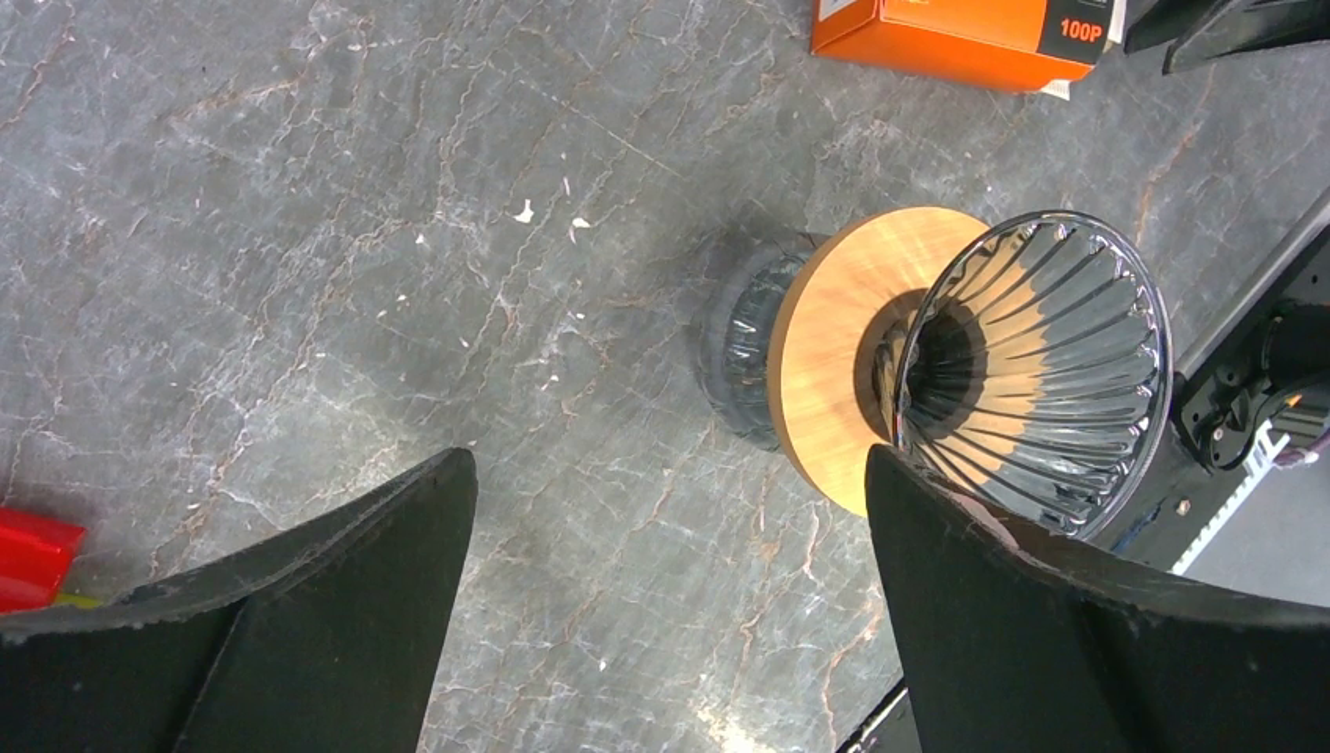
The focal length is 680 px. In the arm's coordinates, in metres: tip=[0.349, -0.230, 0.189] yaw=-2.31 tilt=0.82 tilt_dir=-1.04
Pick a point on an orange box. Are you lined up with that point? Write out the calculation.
Orange box: pixel (1009, 46)
Going straight down, the gripper lands at: (553, 377)
Gap right in the image ~ 0.202 m
Gap up in the image ~ 0.152 m
Image right, in the arm's axes = (cos(yaw), sin(yaw)) = (cos(-2.31), sin(-2.31)) = (-0.674, -0.739)
Image up, in the arm's axes = (-sin(yaw), cos(yaw)) = (0.739, -0.674)
Move = gap right * image right + gap up * image up = 0.202 * (-0.674, -0.739) + 0.152 * (0.739, -0.674) = (-0.024, -0.252) m
Goal = tip + move = (0.349, -0.230) + (-0.024, -0.252) = (0.325, -0.482) m
Length of the move = sqrt((-0.024)**2 + (-0.252)**2) = 0.253 m
Lined up (within 0.02 m)? 0.253 >= 0.02, so no
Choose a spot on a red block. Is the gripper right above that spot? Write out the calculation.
Red block: pixel (39, 542)
Going straight down, the gripper lands at: (553, 377)
Gap right in the image ~ -0.190 m
Gap up in the image ~ -0.050 m
Image right, in the arm's axes = (cos(yaw), sin(yaw)) = (cos(-2.31), sin(-2.31)) = (-0.674, -0.739)
Image up, in the arm's axes = (-sin(yaw), cos(yaw)) = (0.739, -0.674)
Move = gap right * image right + gap up * image up = -0.190 * (-0.674, -0.739) + (-0.050) * (0.739, -0.674) = (0.091, 0.174) m
Goal = tip + move = (0.349, -0.230) + (0.091, 0.174) = (0.440, -0.056) m
Length of the move = sqrt(0.091**2 + 0.174**2) = 0.196 m
Lined up (within 0.02 m)? 0.196 >= 0.02, so no
